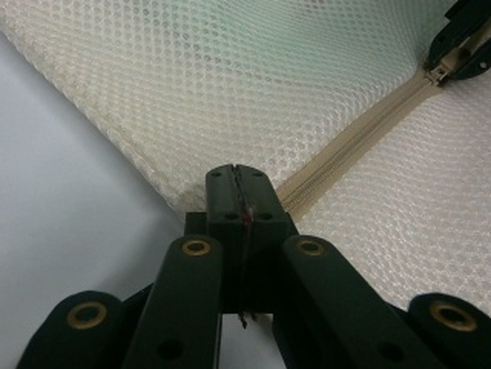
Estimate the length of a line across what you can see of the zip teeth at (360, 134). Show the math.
Actual span ~ 1.2 cm
Edges: (351, 124), (371, 146)
Span in pixels = sqrt((371 - 351)**2 + (146 - 124)**2) = 30 px
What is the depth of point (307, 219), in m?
0.104
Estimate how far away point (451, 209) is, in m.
0.122
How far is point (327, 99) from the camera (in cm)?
14.7
